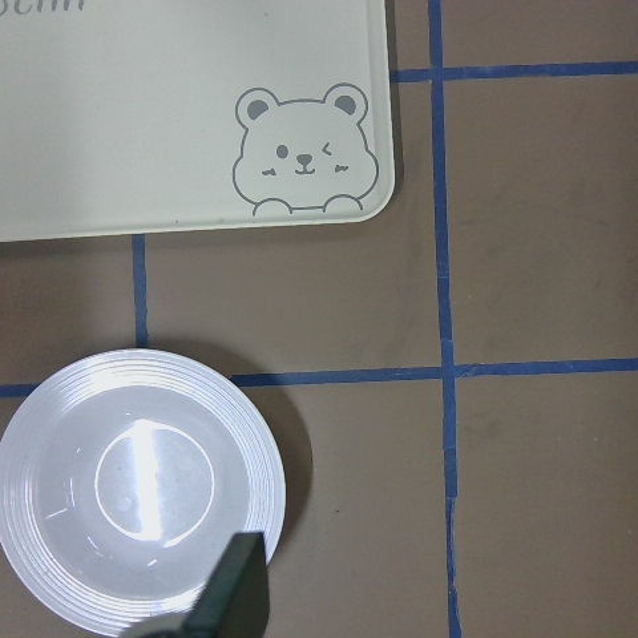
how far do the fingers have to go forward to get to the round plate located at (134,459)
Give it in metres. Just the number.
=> 0.322
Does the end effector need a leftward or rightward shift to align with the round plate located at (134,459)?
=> left
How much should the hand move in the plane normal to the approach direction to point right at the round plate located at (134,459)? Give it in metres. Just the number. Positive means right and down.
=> [-0.228, 0.090]
